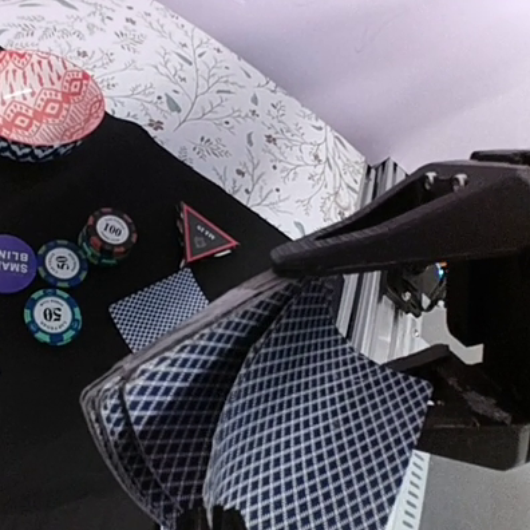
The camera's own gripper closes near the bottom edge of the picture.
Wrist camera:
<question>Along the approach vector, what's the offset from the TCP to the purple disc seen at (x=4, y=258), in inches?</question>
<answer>~8.7 in.</answer>
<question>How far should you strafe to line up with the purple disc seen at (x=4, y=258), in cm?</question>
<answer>14.7 cm to the left.</answer>
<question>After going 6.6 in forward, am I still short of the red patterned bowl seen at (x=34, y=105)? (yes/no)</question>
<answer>Yes.</answer>
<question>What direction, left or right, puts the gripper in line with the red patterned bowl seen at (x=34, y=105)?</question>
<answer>Left.</answer>
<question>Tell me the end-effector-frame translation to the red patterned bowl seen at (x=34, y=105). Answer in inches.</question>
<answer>6.2 in to the left / 3.4 in up / 13.2 in forward.</answer>
